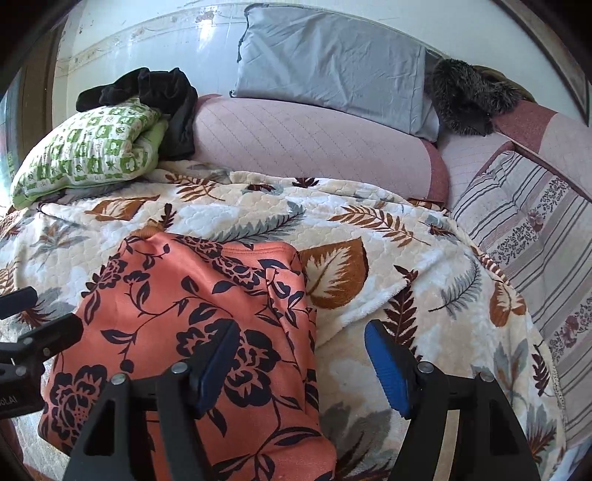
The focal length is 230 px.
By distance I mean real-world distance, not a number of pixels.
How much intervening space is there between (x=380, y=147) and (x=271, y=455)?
1.978 feet

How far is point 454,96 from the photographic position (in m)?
0.47

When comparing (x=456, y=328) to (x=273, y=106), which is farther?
(x=273, y=106)

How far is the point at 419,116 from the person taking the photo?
52.0 cm

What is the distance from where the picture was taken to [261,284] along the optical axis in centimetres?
22.5

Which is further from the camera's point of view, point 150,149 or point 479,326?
point 150,149

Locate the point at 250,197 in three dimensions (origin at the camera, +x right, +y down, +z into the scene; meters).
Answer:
(-0.094, -0.121, 0.412)

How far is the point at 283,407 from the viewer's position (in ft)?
0.41

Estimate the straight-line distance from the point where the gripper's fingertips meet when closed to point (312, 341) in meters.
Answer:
0.06

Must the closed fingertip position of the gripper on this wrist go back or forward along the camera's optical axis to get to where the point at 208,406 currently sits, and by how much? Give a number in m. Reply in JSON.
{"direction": "back", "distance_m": 0.068}

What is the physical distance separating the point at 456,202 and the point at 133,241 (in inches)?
28.93

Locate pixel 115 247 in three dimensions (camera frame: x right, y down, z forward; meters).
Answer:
(-0.280, -0.021, 0.260)

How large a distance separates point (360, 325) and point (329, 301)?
48 mm

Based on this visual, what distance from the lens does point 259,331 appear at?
16.6 centimetres

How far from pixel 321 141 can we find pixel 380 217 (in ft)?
0.72

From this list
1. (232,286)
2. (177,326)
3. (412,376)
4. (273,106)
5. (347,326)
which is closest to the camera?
(412,376)

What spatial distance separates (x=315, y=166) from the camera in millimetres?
485

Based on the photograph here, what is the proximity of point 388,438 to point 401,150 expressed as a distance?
1.978ft

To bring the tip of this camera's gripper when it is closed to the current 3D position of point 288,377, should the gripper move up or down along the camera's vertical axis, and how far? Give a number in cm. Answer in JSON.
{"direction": "down", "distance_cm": 4.4}

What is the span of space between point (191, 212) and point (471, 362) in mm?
476

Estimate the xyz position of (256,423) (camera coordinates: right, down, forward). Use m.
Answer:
(-0.027, 0.100, 0.113)

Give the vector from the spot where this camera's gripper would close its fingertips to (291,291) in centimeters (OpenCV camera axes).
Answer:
(-0.9, -0.8, 8.4)

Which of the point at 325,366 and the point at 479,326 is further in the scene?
the point at 479,326

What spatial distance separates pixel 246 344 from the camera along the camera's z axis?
15.5 cm

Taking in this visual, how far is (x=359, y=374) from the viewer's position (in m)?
0.20

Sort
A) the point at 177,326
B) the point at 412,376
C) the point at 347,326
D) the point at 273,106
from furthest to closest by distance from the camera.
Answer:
the point at 273,106 > the point at 347,326 > the point at 177,326 > the point at 412,376

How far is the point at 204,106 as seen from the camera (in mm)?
441
